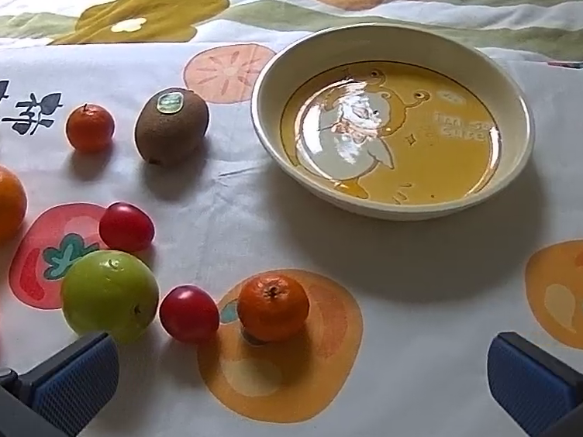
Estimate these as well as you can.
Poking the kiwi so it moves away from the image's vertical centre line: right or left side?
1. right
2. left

1.

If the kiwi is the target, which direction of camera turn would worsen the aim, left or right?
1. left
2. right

2.

